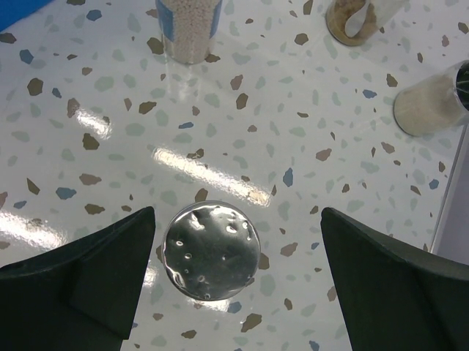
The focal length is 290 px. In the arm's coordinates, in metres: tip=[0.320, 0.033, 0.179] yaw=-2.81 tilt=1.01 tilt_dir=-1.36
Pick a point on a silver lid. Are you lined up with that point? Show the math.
Silver lid: at (211, 250)
Where the gripper would land if lowered vertically: (231, 214)
Offset right in the image ~ -0.011 m
Offset up in the image ~ -0.020 m
Image right, in the arm's axes = (cos(yaw), sin(yaw)) = (cos(-2.81), sin(-2.81)) = (-0.946, -0.326)
Image up, in the arm's axes = (-sin(yaw), cos(yaw)) = (0.326, -0.946)
Move = offset right * image right + offset up * image up = -0.011 * (-0.946, -0.326) + (-0.020) * (0.326, -0.946) = (0.004, 0.023) m
Target = tip + move = (0.320, 0.033) + (0.004, 0.023) = (0.324, 0.056) m
Length of the move = sqrt(0.004**2 + 0.023**2) = 0.023 m
Lined up (within 0.02 m)? 0.023 >= 0.02, so no
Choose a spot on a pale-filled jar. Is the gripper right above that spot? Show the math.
Pale-filled jar: at (432, 102)
Where the gripper would land if lowered vertically: (231, 214)
Offset right in the image ~ 0.237 m
Offset up in the image ~ 0.124 m
Image right, in the arm's axes = (cos(yaw), sin(yaw)) = (cos(-2.81), sin(-2.81)) = (-0.946, -0.326)
Image up, in the arm's axes = (-sin(yaw), cos(yaw)) = (0.326, -0.946)
Move = offset right * image right + offset up * image up = 0.237 * (-0.946, -0.326) + 0.124 * (0.326, -0.946) = (-0.184, -0.195) m
Target = tip + move = (0.320, 0.033) + (-0.184, -0.195) = (0.136, -0.162) m
Length of the move = sqrt((-0.184)**2 + (-0.195)**2) = 0.268 m
Lined up (within 0.02 m)? 0.268 >= 0.02, so no
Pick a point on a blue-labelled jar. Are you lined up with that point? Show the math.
Blue-labelled jar: at (189, 25)
Where the gripper would land if lowered vertically: (231, 214)
Offset right in the image ~ -0.028 m
Offset up in the image ~ 0.165 m
Image right, in the arm's axes = (cos(yaw), sin(yaw)) = (cos(-2.81), sin(-2.81)) = (-0.946, -0.326)
Image up, in the arm's axes = (-sin(yaw), cos(yaw)) = (0.326, -0.946)
Move = offset right * image right + offset up * image up = -0.028 * (-0.946, -0.326) + 0.165 * (0.326, -0.946) = (0.080, -0.147) m
Target = tip + move = (0.320, 0.033) + (0.080, -0.147) = (0.400, -0.114) m
Length of the move = sqrt(0.080**2 + (-0.147)**2) = 0.167 m
Lined up (within 0.02 m)? 0.167 >= 0.02, so no
